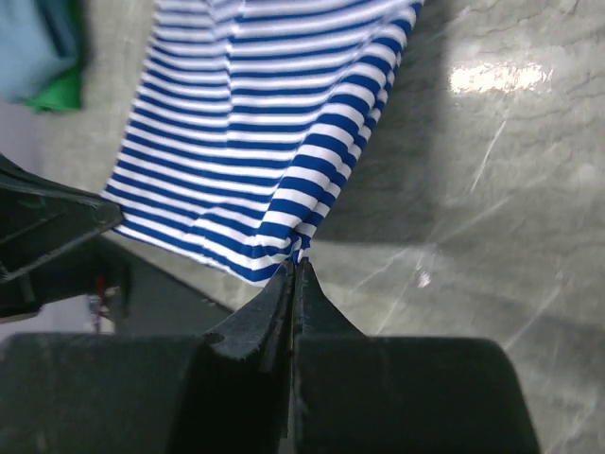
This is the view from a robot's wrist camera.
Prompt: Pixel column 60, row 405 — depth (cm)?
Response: 3.0cm

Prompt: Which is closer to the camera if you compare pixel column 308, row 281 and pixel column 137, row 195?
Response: pixel column 308, row 281

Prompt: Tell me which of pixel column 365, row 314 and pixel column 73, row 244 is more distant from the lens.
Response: pixel column 73, row 244

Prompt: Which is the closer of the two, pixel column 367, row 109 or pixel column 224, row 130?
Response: pixel column 367, row 109

